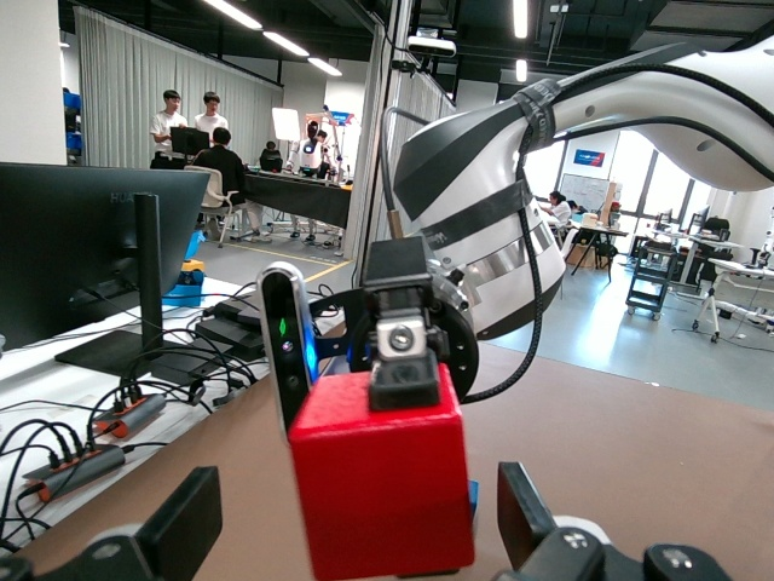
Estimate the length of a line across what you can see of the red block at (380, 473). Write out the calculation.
True span ~ 6.8 cm
Edge pixels: (296, 482), (467, 464)
Span in pixels = sqrt((467 - 296)**2 + (482 - 464)**2) = 172 px
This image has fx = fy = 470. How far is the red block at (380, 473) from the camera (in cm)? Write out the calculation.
Depth = focal length * true span / span in pixels = 470 * 6.8 / 172 = 18.6 cm
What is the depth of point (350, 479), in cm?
18.3
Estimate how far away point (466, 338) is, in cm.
30.8
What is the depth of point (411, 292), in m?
0.228
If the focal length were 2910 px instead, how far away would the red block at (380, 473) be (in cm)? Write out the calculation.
Depth = focal length * true span / span in pixels = 2910 * 6.8 / 172 = 115.0 cm
